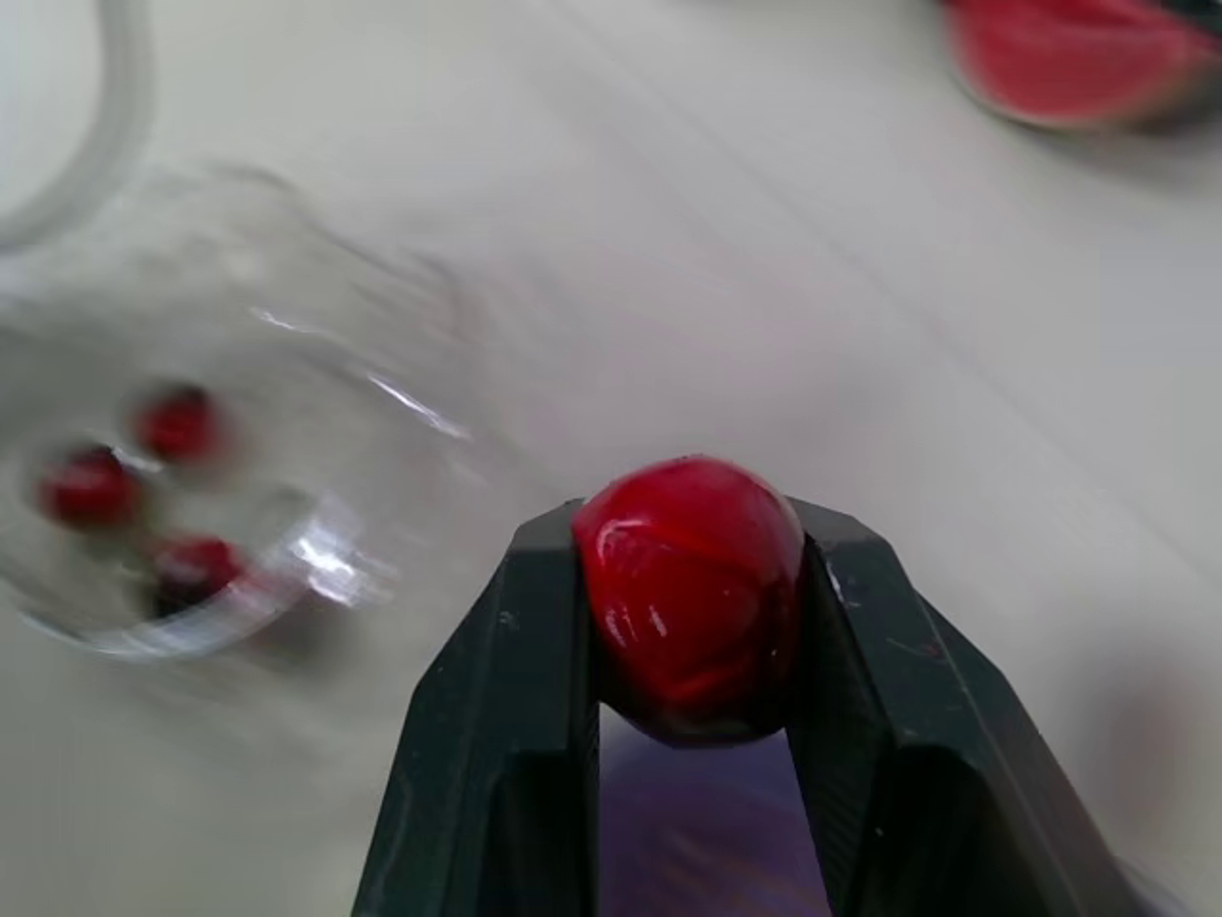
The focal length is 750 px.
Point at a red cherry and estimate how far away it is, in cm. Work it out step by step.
Position in the image: (688, 591)
Endpoints: (676, 458), (724, 744)
Size in pixels = √((724 - 676)² + (744 - 458)²) = 290 px
Real size ≈ 2.9 cm
Depth = focal length × real size / size in pixels = 750 × 2.9 / 290 = 7.5 cm
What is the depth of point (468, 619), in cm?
7.0
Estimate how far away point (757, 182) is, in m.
0.367
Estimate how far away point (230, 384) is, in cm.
30.2
